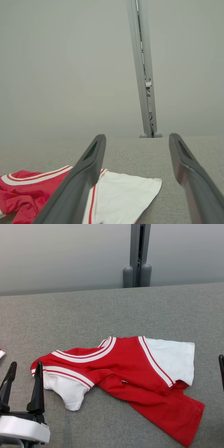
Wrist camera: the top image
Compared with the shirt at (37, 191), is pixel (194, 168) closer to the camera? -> Yep.
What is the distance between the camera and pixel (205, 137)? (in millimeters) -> It's about 404 mm away.
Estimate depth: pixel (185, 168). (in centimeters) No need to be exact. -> About 7 cm.
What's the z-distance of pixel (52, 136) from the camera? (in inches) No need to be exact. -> Somewhere near 36 in.
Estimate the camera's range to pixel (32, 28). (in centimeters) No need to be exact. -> Its depth is about 74 cm.
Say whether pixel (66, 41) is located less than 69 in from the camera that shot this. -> Yep.
